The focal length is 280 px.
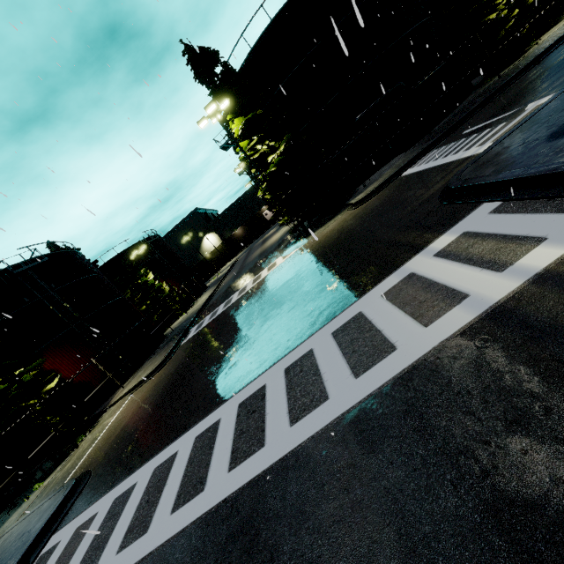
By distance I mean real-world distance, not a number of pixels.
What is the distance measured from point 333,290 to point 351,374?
3937 mm

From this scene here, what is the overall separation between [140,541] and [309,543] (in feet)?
13.0

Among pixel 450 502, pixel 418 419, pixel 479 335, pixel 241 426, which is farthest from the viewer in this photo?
pixel 241 426

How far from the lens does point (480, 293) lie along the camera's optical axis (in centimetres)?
430

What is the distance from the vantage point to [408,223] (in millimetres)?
8742

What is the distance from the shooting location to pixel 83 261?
27.6 metres

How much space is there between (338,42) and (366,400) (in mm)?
22724

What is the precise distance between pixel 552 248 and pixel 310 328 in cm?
493

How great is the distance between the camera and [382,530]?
106 inches

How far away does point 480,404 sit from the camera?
301 centimetres

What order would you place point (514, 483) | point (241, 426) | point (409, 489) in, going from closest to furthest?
point (514, 483), point (409, 489), point (241, 426)

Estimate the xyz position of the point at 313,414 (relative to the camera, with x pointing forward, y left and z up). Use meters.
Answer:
(4.68, -0.52, -2.20)

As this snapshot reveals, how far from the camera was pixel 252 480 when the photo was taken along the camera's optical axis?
4410mm

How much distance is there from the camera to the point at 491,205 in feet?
20.3

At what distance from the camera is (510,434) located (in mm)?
2621

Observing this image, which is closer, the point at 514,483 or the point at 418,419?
the point at 514,483

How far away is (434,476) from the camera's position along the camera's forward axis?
277 centimetres

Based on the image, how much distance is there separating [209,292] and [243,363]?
110 feet

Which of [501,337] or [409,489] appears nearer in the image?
[409,489]

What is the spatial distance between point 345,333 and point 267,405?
223 cm

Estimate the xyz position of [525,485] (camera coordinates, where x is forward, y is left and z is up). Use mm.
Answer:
(2279, -1969, -1642)

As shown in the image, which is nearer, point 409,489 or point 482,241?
point 409,489

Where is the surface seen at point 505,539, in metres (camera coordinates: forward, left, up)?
(2.12, -1.68, -1.93)
